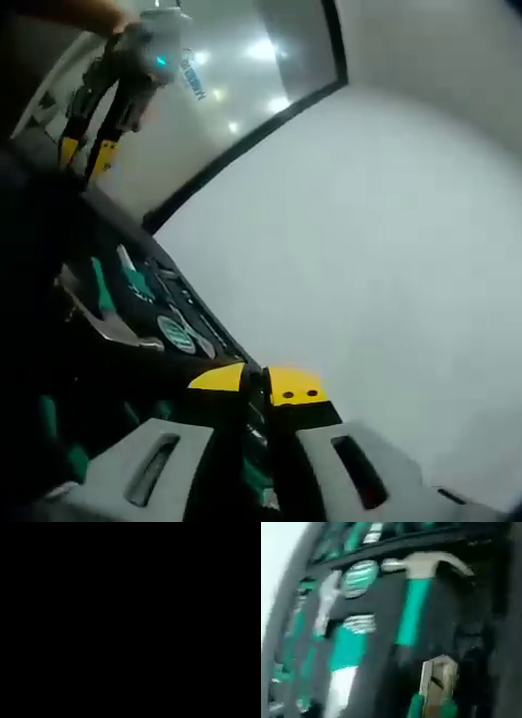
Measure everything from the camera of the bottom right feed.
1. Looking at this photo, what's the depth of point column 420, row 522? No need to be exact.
24 cm
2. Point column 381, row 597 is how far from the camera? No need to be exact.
22 cm
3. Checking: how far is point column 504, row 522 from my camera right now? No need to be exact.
17 cm
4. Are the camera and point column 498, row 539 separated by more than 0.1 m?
yes
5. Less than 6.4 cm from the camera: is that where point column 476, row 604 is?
no
